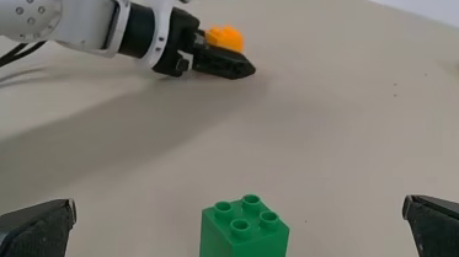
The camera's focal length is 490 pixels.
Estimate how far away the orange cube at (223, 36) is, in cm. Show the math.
Actual size ≈ 4.5 cm
Edge pixels: (204, 31), (244, 42)
Size in pixels = √((244 - 204)² + (42 - 31)²) = 41 px
Distance from the camera = focal length × actual size / size in pixels = 490 × 4.5 / 41 = 53.8 cm
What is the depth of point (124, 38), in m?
0.427
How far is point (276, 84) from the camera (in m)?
0.504
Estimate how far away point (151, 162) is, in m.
0.346
